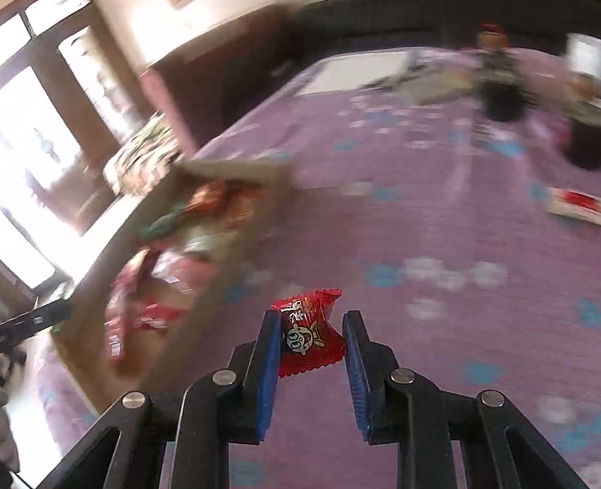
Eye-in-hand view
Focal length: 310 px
Q: Guess how far the purple flowered cloth at [425, 222] is from the lens. In centimeters, please. Number only.
A: 24.2
Q: Check if the cardboard box at [123, 247] is closer to camera than the small red candy packet at [309, 330]. Yes or no?
A: no
Q: Which sits further from the lens, the surface at [337, 61] or the surface at [280, 474]?
A: surface at [337, 61]
Q: What's the spatial distance between the cardboard box at [123, 247] and the small red candy packet at [309, 330], in centimeters? Number only.
A: 34.7
